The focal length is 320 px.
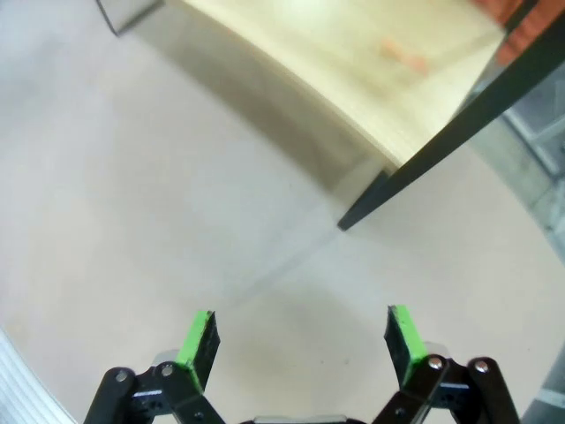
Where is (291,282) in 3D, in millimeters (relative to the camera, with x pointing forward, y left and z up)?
(322, -18, -62)

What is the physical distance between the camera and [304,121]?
13.76 inches

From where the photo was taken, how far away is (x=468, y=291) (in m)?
0.303

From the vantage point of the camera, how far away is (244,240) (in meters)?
0.332

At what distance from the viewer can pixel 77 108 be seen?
0.381 metres

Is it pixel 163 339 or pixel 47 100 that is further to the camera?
pixel 47 100

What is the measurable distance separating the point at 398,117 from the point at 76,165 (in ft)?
1.267

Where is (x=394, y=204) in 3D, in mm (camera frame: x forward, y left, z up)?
(327, -127, 18)

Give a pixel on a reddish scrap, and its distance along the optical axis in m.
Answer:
(402, 55), 0.176 m

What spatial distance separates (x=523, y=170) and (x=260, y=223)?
1374mm

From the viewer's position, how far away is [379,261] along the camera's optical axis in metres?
0.318

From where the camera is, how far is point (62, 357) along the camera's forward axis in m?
0.326

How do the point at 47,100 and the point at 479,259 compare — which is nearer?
the point at 479,259

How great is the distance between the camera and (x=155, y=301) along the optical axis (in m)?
0.329

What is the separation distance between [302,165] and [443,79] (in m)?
0.189

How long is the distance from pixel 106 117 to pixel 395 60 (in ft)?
1.179

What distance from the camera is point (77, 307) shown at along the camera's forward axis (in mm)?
335
